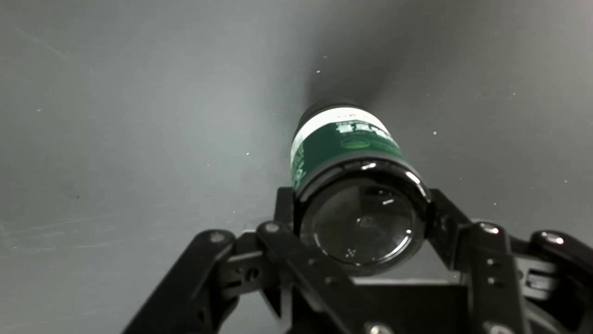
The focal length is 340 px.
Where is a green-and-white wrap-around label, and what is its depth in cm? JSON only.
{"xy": [343, 130], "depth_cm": 16.9}
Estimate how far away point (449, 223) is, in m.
0.14
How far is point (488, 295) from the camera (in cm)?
8.1
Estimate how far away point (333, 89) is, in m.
0.30
